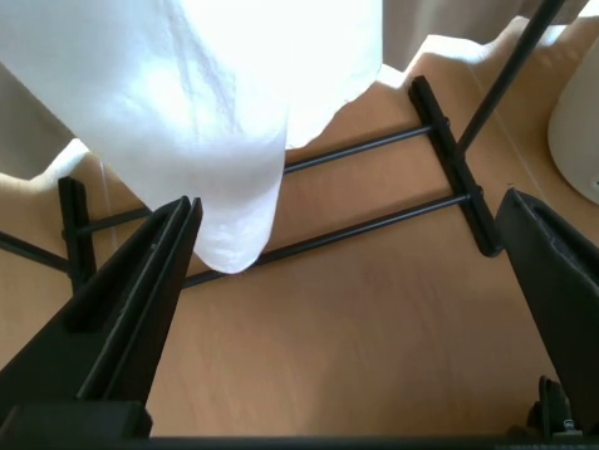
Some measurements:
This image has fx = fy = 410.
**Question:** please estimate depth for the spot at (30, 314)
Give it in millimetres.
**Answer:** Approximately 787 mm.

**Question:** Depth reading at the spot at (245, 414)? Give it in millimetres.
**Answer:** Approximately 699 mm.

**Question:** Judging by depth only, is the spot at (509, 345) nearer to the viewer than the spot at (550, 45)? Yes or no?
**Answer:** Yes.

**Question:** So how far away from us is the spot at (466, 138) in this picture? Give it in millimetres.
**Answer:** Approximately 732 mm.

**Question:** Please report the distance between the lens and the spot at (11, 186). Give it in millimetres.
**Answer:** Approximately 875 mm.

